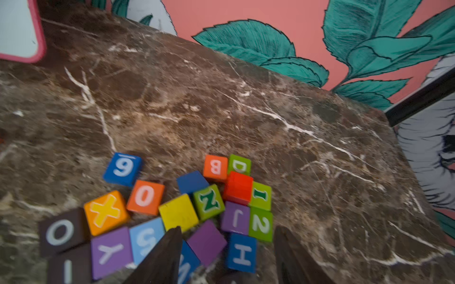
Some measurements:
TCP approach distance the spare blocks: 2.6 inches
the spare blocks side-to-side offset relative to the gripper: left: 3.3 inches
